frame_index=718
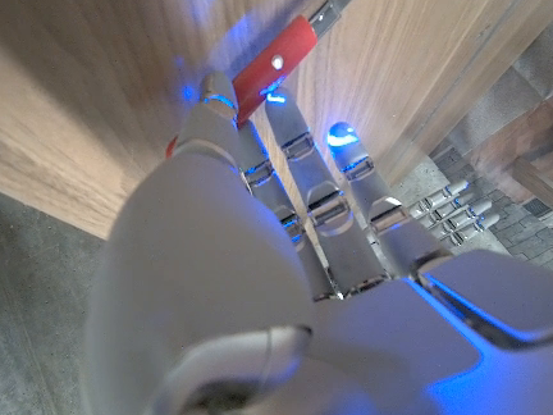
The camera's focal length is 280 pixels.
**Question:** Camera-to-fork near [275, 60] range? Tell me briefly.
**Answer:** Roughly 5.4 inches.

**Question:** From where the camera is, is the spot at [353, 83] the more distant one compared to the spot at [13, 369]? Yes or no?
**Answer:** no

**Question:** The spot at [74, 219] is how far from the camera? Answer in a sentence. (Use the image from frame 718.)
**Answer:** It's 6.0 inches away.

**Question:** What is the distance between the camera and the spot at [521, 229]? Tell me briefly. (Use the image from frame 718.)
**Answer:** Estimated at 32.6 inches.

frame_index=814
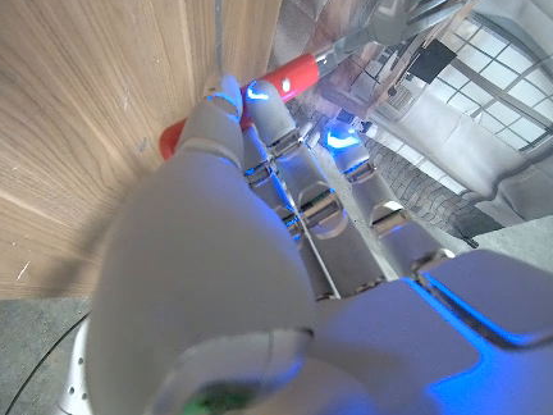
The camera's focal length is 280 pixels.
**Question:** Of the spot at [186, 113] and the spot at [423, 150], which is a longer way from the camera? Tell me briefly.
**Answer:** The spot at [423, 150], by depth.

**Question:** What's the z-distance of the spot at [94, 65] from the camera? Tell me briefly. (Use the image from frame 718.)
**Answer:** Close to 4.0 inches.

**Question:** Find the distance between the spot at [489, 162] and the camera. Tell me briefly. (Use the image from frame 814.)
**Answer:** Somewhere near 30.4 inches.

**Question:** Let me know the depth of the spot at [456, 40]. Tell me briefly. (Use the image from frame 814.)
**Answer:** 24.0 inches from the camera.

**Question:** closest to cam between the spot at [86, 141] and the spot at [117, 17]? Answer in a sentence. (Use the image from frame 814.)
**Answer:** The spot at [117, 17] is nearer the lens.

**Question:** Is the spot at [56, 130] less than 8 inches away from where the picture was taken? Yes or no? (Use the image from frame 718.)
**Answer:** yes

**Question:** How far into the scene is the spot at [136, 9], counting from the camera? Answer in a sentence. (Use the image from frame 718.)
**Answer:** It's about 3.9 inches away.

